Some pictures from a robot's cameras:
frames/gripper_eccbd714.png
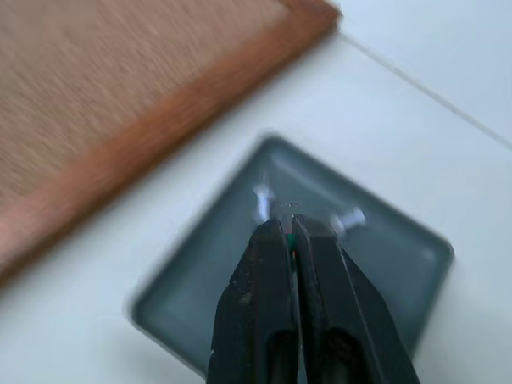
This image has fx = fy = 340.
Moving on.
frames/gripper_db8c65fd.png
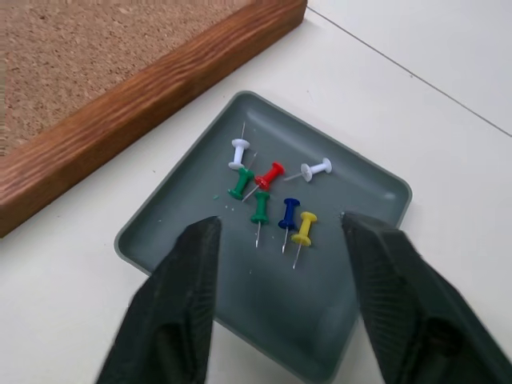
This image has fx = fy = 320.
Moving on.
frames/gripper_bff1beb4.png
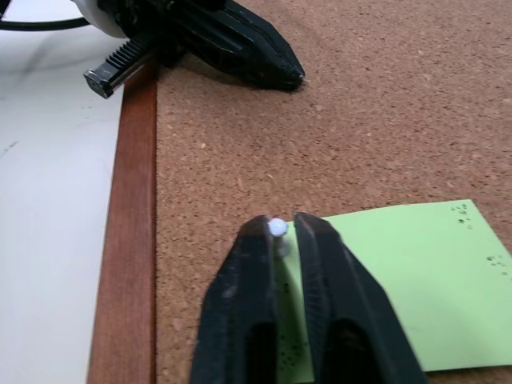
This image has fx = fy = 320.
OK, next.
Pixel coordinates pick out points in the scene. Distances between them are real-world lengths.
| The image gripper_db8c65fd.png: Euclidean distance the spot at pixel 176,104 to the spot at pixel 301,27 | 11 cm |
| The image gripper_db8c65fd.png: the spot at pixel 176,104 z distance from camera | 16 cm |
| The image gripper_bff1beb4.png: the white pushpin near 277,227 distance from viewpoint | 10 cm |
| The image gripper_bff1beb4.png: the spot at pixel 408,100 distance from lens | 15 cm |
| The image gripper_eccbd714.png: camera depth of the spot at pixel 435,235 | 15 cm |
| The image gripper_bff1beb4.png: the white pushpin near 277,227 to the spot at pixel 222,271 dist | 3 cm |
